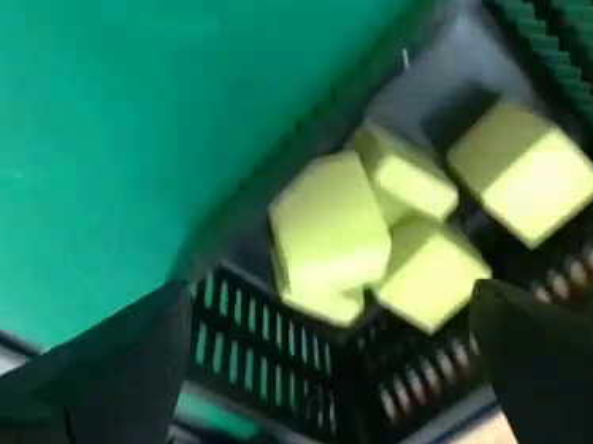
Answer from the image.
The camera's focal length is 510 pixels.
**Going sideways from the left border of the picture to the yellow-green block @ (x=530, y=176), would the path cross the cube @ (x=333, y=241)'s horizontal position?**
Yes

**If the cube @ (x=333, y=241) should be pushed away from the yellow-green block @ (x=530, y=176), do the fingers go on its right or left side in the camera image?**
Right

